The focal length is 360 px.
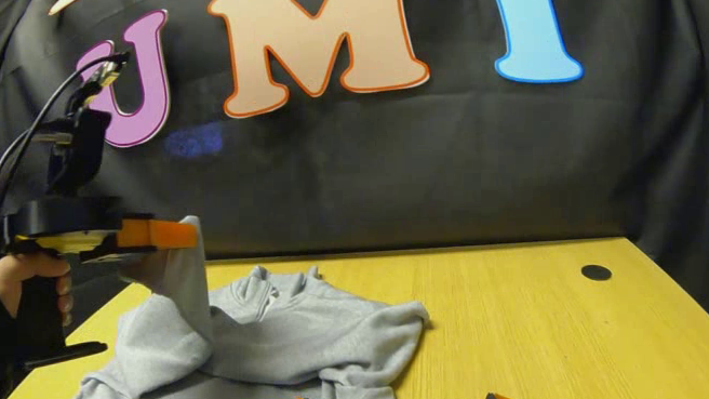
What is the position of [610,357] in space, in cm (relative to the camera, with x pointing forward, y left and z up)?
(27.0, -28.6, -18.9)

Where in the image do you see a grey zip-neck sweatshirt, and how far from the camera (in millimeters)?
(308, 370), 323 millimeters

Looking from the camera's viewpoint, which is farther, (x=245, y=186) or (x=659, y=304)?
(x=245, y=186)

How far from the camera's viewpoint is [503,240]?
60.9 centimetres

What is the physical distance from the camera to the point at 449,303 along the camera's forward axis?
0.454 metres

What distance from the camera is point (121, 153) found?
2.152ft

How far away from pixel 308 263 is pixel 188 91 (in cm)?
46.7

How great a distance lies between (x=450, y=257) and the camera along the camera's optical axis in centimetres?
59.4

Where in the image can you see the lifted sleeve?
(178, 316)

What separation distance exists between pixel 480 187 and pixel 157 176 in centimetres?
66.7

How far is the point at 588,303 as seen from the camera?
1.246 feet

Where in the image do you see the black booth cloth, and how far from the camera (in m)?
(459, 164), 0.584 m

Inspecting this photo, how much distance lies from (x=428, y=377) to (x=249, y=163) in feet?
1.734

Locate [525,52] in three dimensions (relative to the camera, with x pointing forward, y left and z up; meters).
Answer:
(0.510, -0.285, 0.312)

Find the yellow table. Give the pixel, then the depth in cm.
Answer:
[567,348], 30.7 cm

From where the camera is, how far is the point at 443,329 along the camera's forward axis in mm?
399

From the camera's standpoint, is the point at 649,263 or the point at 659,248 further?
the point at 659,248

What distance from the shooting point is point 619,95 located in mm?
485

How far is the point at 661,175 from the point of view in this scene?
1.639 feet

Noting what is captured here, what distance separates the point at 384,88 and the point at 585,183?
413 mm

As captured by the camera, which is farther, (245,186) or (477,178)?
(245,186)
